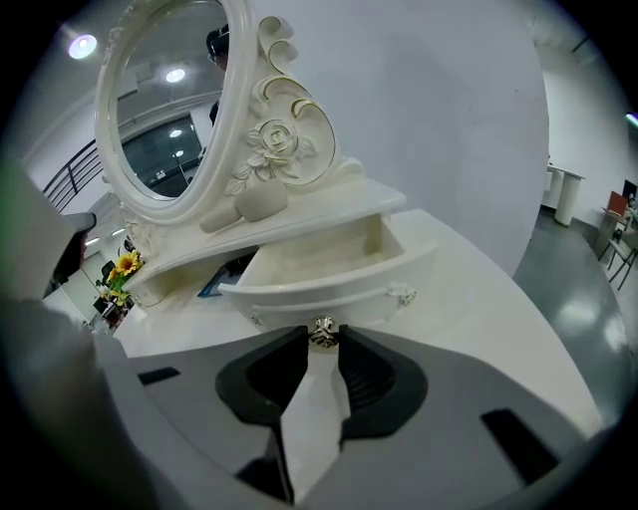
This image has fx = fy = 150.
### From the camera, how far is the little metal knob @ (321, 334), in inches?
4.0in.

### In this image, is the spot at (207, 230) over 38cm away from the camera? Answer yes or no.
No.

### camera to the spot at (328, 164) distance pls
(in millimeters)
218mm.

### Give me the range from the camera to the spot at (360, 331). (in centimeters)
9.4cm.

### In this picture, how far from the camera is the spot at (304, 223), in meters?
0.139m.

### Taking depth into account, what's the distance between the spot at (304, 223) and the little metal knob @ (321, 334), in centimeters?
9.6cm.

